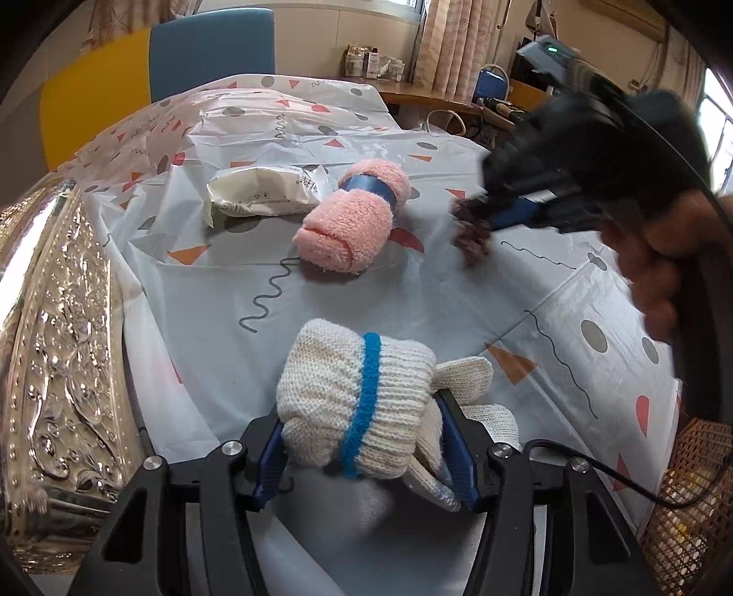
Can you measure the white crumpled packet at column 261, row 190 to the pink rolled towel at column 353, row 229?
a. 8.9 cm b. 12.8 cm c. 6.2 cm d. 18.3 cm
a. 8.9 cm
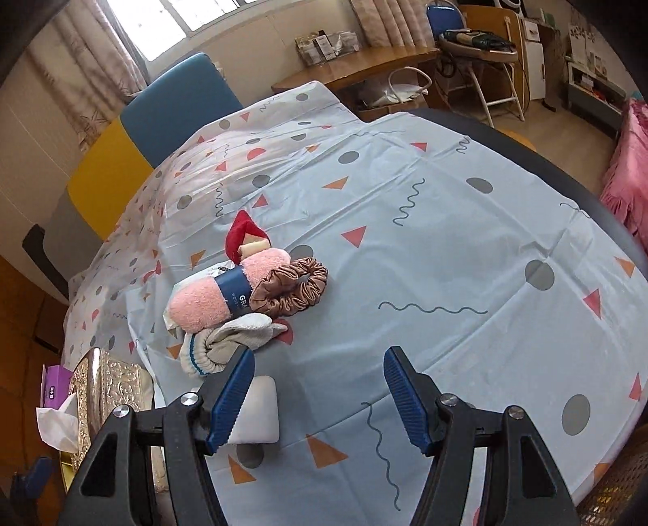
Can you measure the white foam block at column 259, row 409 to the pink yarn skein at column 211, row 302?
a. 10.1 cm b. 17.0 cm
a. 10.1 cm
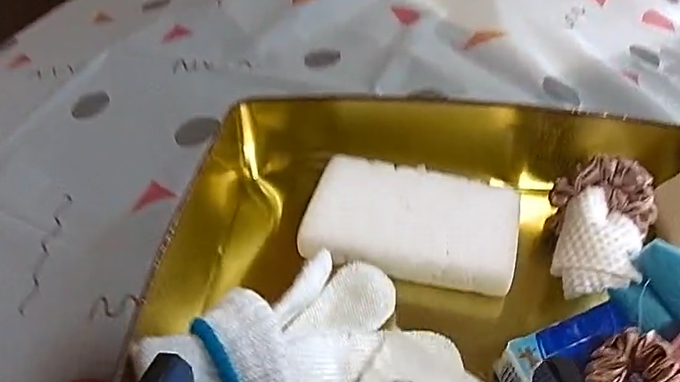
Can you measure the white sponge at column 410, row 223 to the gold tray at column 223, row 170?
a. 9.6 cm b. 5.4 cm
a. 9.6 cm
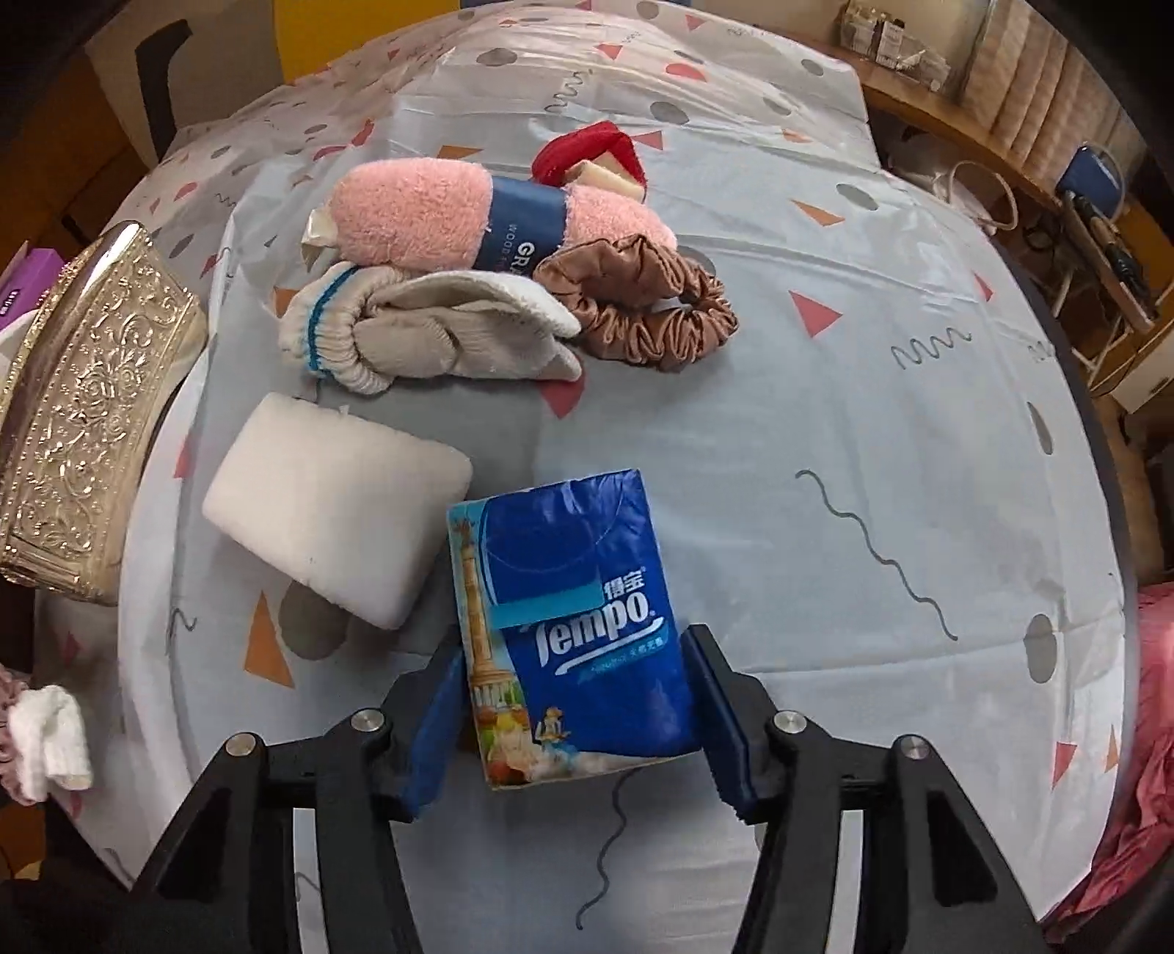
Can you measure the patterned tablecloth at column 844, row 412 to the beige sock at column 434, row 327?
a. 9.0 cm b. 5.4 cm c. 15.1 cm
c. 15.1 cm
